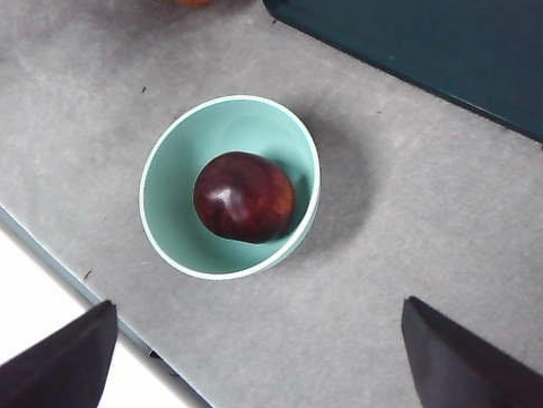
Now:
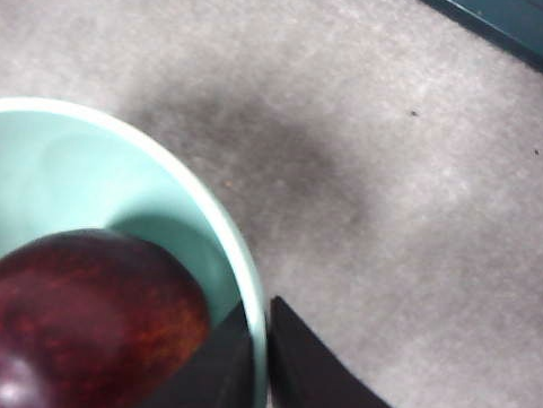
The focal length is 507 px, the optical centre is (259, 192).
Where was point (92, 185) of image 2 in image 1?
[242, 142]
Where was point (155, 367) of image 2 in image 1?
[275, 185]
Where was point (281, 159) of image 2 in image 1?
[323, 135]
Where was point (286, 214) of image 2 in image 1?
[325, 157]
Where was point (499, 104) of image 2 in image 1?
[413, 106]
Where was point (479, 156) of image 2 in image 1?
[406, 126]
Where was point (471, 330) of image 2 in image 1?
[406, 196]
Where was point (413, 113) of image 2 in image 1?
[379, 112]
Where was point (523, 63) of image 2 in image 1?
[422, 90]
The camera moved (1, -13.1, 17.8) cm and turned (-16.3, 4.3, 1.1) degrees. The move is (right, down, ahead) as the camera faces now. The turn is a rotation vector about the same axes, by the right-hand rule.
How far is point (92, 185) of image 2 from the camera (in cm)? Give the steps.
Match in image 1: (242, 142)
Lens distortion: small
Corrected for the turn = (242, 142) rotated by (16.3, -4.3, -1.1) degrees = (198, -12)
Parallax in y = -12 - 185 = -197 px
Pixels from centre = -12 - 192 = -204 px
Depth = (focal length * move down - pixels from centre * move ahead) / parallax = (507 * (-13.1) - (-204) * 17.8) / (-197) = (-6641.7 - (-3631.2)) / (-197) = -3010.5 / (-197) = 15.3 cm
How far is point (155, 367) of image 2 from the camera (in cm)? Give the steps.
Match in image 1: (275, 185)
Lens distortion: small
Corrected for the turn = (275, 185) rotated by (16.3, -4.3, -1.1) degrees = (235, 36)
Parallax in y = 36 - 367 = -331 px
Pixels from centre = 36 - 192 = -156 px
Depth = (focal length * move down - pixels from centre * move ahead) / parallax = (507 * (-13.1) - (-156) * 17.8) / (-331) = (-6641.7 - (-2776.8)) / (-331) = -3864.9 / (-331) = 11.7 cm
